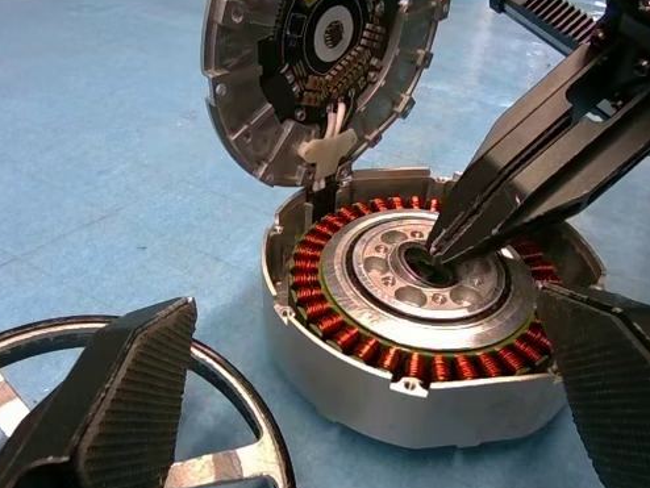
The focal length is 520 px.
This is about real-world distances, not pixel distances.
distance the spot at pixel column 626, row 428 to the spot at pixel column 270, row 126: 103 millimetres.
range delta the spot at pixel column 178, row 283 minus the spot at pixel column 270, row 126: 40 millimetres.
camera range to the spot at pixel column 626, row 428: 76 millimetres.
the spot at pixel column 325, row 67 z-depth: 146 millimetres.
greater camera distance (the spot at pixel column 166, row 34, the spot at pixel column 15, row 228): The spot at pixel column 166, row 34.
the spot at pixel column 80, row 32 depth from viewpoint: 336 millimetres.
distance the spot at pixel column 178, row 283 to the spot at pixel column 15, row 228: 70 millimetres.
d(the spot at pixel column 325, row 67, the spot at pixel column 80, row 32): 265 millimetres.
